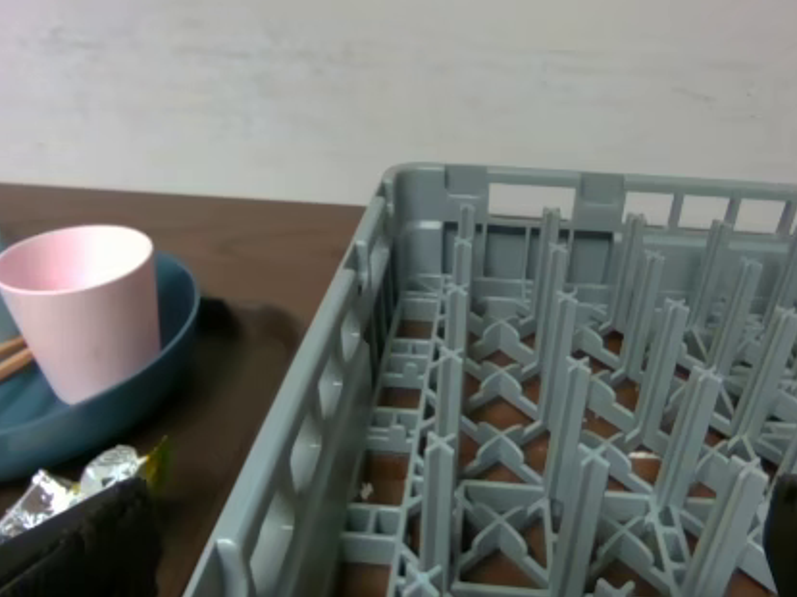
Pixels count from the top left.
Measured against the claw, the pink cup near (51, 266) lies left.
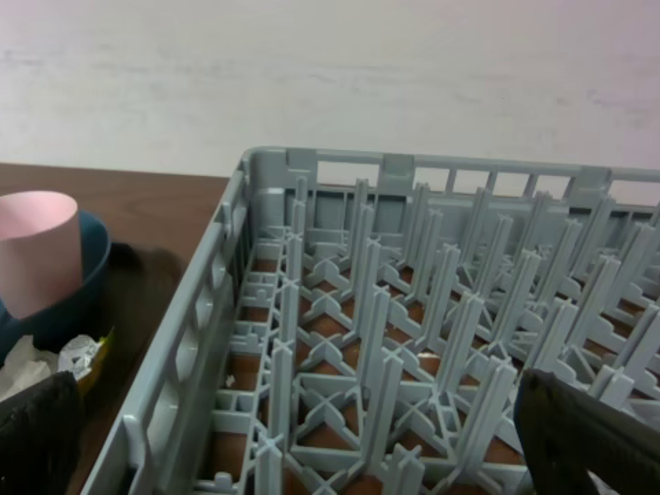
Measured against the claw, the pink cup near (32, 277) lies left.
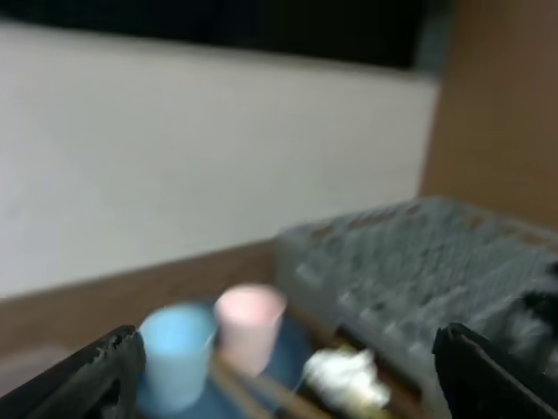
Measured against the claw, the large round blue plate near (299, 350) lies right.
